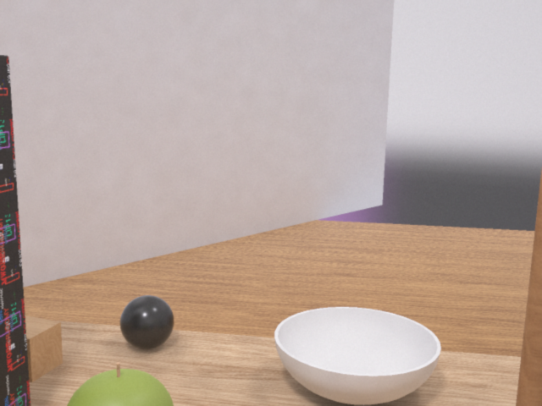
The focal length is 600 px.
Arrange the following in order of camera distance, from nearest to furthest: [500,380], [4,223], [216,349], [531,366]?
[531,366], [4,223], [500,380], [216,349]

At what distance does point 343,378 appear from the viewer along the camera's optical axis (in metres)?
0.490

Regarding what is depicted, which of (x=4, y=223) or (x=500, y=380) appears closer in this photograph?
(x=4, y=223)

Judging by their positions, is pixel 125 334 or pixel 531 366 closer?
pixel 531 366

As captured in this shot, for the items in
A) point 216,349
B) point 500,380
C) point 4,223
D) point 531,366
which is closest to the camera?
point 531,366

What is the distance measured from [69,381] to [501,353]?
90.10 inches

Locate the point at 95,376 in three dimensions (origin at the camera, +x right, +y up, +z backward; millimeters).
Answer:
(-126, -125, -428)

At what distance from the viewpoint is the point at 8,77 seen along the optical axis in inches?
16.98

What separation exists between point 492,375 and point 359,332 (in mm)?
136

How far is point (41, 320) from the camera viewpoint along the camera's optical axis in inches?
23.51

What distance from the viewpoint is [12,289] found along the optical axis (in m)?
0.451

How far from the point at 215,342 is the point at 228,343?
0.015 m

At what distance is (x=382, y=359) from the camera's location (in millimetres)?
603

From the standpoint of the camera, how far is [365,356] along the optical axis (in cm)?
61.2

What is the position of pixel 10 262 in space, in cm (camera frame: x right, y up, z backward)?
(-19.5, -4.5, -44.7)

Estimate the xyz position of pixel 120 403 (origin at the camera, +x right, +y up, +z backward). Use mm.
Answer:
(-100, -134, -399)

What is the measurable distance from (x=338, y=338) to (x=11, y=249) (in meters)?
0.337

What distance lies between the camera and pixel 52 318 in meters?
2.761

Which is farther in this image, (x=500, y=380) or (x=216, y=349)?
(x=216, y=349)

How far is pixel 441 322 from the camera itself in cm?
280.7

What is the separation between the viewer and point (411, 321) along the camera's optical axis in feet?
1.972

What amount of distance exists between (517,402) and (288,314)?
261.8 cm

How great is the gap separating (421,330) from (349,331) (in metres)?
0.078
